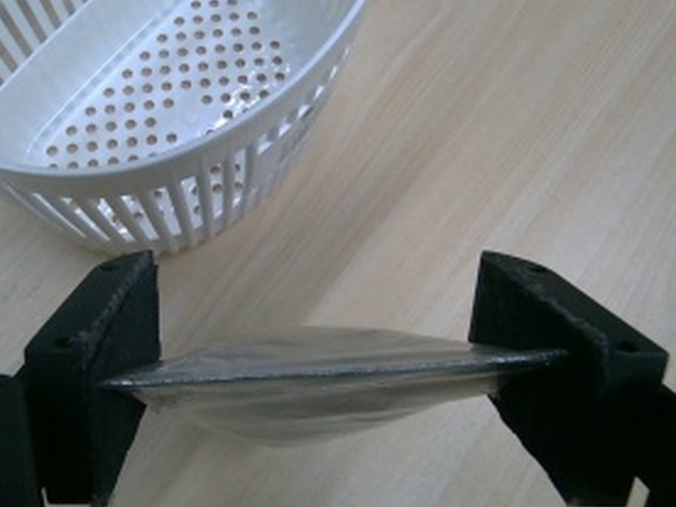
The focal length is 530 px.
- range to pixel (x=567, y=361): 0.079 m
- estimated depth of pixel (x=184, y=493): 0.191 m
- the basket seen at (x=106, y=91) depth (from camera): 0.223 m
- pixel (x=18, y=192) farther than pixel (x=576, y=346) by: 0.051 m
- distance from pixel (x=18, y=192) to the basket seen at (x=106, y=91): 0.110 m
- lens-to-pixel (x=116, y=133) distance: 0.218 m
